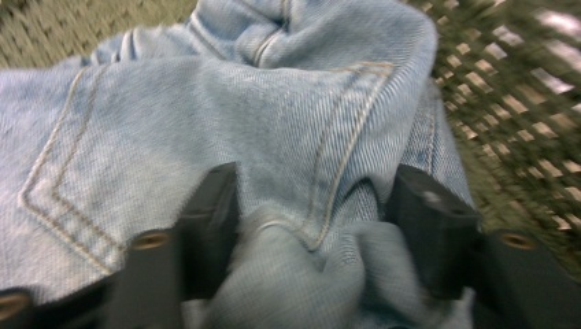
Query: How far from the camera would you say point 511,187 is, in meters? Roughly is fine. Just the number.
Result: 0.15
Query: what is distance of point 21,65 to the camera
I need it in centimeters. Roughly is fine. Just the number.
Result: 20
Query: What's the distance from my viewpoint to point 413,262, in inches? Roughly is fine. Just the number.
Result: 3
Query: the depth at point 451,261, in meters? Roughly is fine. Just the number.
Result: 0.07
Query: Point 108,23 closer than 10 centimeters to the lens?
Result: no
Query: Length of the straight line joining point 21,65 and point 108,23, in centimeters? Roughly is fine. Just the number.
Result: 6
